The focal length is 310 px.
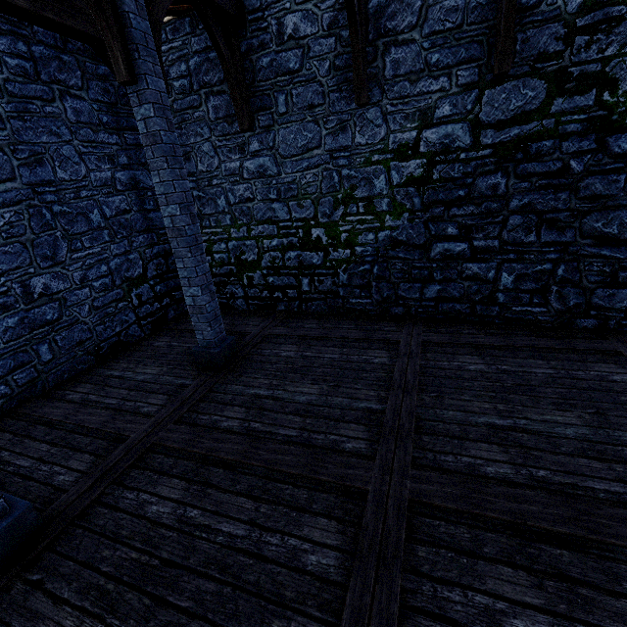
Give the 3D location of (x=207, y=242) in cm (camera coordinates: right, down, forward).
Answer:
(-257, -172, 759)

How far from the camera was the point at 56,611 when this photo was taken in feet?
7.59

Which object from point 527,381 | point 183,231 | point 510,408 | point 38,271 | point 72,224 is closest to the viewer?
point 510,408

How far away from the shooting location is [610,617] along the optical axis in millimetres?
1926

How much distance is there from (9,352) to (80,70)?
5.20m

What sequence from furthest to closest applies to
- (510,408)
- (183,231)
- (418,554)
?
1. (183,231)
2. (510,408)
3. (418,554)

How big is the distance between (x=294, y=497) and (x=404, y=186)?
17.1 feet

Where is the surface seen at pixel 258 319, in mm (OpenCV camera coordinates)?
(-1279, 147, 7242)

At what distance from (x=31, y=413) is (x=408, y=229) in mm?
6859

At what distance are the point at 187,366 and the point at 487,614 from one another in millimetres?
4959

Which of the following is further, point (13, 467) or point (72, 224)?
point (72, 224)

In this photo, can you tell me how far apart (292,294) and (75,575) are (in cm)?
564

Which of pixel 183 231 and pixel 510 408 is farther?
pixel 183 231

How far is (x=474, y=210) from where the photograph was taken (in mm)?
5367

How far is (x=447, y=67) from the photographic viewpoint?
4848mm

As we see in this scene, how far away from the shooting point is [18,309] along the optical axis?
4988 mm

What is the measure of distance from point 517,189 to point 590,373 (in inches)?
115

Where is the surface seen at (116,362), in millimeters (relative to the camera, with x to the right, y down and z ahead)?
(-3800, 952, 6035)

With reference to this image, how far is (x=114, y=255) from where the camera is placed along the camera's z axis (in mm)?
6469

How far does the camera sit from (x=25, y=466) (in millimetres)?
3723

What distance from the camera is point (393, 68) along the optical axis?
5.07m

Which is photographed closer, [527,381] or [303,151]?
[527,381]

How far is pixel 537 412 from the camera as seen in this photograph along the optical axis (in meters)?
3.55
